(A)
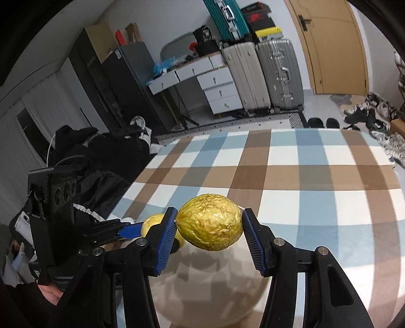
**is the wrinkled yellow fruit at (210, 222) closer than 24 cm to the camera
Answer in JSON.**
{"value": true}

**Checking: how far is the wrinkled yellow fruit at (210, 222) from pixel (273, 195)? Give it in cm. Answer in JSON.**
{"value_cm": 18.1}

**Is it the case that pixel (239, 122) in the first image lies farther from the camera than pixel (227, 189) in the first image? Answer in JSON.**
{"value": true}

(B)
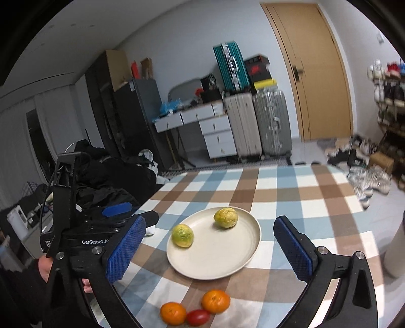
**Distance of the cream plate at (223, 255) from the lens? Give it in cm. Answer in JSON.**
{"value_cm": 27.4}

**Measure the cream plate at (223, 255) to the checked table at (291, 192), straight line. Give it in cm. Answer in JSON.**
{"value_cm": 25.8}

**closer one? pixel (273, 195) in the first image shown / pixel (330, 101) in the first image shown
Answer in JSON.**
{"value": "pixel (273, 195) in the first image shown"}

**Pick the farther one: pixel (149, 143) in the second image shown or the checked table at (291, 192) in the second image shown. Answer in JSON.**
{"value": "pixel (149, 143) in the second image shown"}

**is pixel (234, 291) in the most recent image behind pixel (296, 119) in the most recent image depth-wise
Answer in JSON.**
{"value": false}

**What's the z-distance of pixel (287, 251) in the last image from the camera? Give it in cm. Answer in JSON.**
{"value_cm": 8.1}

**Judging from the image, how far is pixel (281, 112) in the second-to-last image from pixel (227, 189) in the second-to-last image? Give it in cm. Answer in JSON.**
{"value_cm": 145.4}

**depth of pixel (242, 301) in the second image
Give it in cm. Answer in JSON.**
{"value_cm": 17.6}

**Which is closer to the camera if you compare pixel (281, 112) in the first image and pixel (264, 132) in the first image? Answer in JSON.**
{"value": "pixel (264, 132) in the first image"}

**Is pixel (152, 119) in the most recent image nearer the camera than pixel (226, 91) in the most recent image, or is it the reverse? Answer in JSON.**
{"value": "pixel (226, 91) in the most recent image"}

